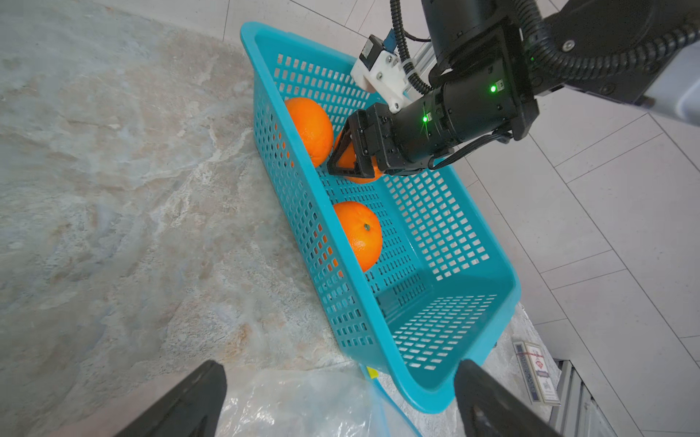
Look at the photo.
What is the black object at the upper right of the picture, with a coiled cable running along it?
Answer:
It is a robotic arm with a gripper at its end.
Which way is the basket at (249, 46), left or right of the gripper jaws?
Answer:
left
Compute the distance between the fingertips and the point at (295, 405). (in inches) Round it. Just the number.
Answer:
6
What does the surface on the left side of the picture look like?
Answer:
A grey-beige, marble-patterned surface
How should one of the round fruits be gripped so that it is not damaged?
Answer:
It should be held gently around its widest part, without squeezing hard.
